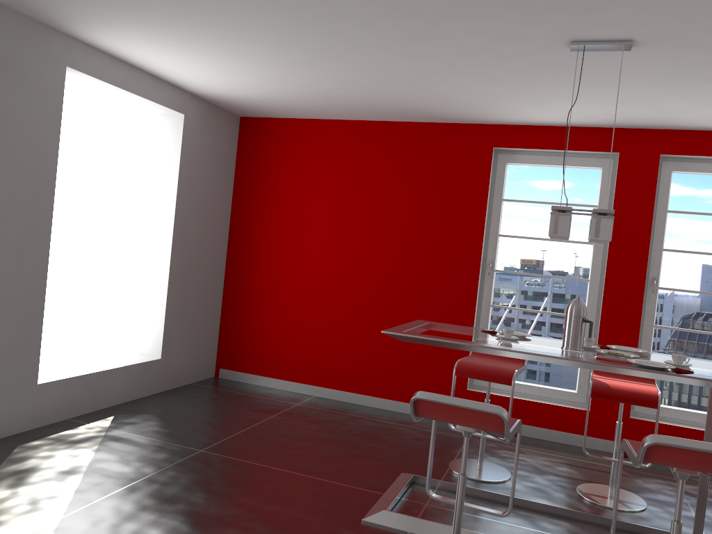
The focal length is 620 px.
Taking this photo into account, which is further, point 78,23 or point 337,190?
point 337,190

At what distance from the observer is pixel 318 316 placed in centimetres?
581

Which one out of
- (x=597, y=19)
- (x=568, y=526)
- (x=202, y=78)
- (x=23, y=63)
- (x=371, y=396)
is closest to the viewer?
(x=597, y=19)

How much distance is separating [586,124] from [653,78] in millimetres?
1289

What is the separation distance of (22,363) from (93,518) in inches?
57.8

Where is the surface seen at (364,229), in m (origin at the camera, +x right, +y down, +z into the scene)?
(0.08, -0.34, 5.67)

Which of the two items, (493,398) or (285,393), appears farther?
(285,393)

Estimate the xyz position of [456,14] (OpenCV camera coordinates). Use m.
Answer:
(0.49, -1.24, 3.02)

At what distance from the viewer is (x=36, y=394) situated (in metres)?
4.08

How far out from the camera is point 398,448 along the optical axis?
4.49 metres

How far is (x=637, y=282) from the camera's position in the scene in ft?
16.1

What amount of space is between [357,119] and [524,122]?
1.51 m

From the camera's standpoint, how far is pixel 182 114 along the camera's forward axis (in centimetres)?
525

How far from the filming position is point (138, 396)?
200 inches

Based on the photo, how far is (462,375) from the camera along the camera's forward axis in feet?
13.3

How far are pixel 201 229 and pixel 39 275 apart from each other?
6.04 ft

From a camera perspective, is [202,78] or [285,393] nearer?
[202,78]

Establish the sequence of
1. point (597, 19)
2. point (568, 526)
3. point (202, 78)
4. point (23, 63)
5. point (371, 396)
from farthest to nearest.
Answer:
point (371, 396) > point (202, 78) > point (23, 63) > point (568, 526) > point (597, 19)

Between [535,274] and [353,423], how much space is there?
1.99 meters

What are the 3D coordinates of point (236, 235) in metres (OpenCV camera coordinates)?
(-1.19, -0.31, 6.10)

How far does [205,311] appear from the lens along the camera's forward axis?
5.89 m

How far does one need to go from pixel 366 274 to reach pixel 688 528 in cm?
312

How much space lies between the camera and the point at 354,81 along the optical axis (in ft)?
14.5
